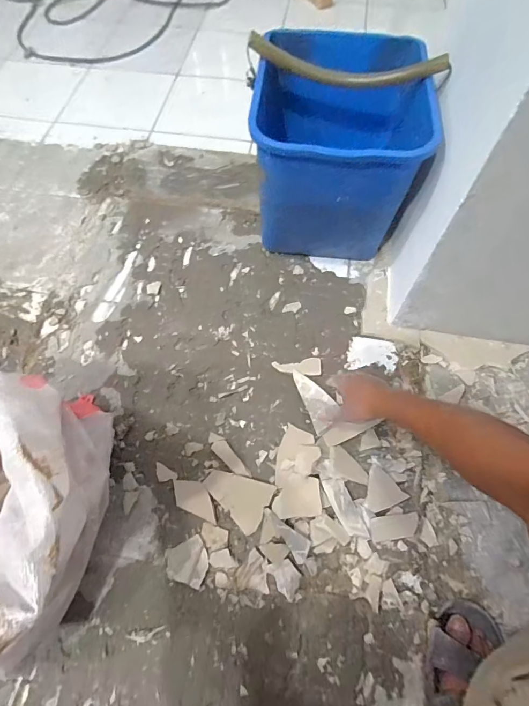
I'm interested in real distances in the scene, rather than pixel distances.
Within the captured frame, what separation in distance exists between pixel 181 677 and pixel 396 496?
1.388 feet

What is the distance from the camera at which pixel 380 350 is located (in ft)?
2.581

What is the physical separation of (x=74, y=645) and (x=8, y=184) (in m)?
1.057

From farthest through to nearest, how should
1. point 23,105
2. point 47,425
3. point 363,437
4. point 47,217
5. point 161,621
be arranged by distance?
point 23,105
point 47,217
point 363,437
point 161,621
point 47,425

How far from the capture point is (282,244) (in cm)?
82.8

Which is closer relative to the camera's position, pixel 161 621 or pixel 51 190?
pixel 161 621

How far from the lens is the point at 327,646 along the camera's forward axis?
22.02 inches

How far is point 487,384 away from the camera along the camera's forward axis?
2.422ft

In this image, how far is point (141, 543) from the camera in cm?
62.3

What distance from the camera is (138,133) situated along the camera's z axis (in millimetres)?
1107

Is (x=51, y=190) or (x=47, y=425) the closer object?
(x=47, y=425)

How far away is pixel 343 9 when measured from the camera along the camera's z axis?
1.349m

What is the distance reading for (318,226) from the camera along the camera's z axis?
2.564 ft

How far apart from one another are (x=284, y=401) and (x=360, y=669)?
0.420 meters

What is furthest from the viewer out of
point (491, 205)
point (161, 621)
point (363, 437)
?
point (491, 205)

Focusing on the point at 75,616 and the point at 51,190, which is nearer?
the point at 75,616

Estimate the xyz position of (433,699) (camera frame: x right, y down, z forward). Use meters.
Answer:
(0.233, 0.480, 0.522)

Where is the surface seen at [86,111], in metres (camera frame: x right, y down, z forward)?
(-0.536, -0.726, 1.143)

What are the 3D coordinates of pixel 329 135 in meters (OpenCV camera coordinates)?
(0.146, -0.489, 0.859)

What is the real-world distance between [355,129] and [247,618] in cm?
95.3

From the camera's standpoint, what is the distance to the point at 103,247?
0.902 meters

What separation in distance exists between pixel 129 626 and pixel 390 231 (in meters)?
0.896

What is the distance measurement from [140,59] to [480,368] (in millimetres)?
1417
